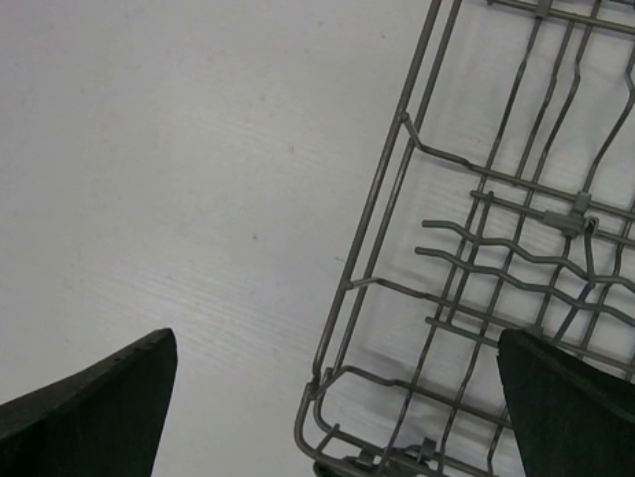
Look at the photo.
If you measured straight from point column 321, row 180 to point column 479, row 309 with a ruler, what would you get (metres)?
0.130 m
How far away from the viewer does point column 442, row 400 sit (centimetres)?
32.6 cm
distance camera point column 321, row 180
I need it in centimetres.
35.6 cm
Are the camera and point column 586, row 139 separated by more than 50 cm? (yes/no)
no
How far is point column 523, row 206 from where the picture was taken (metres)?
0.315 m
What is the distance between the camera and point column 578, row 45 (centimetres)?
31.3 cm
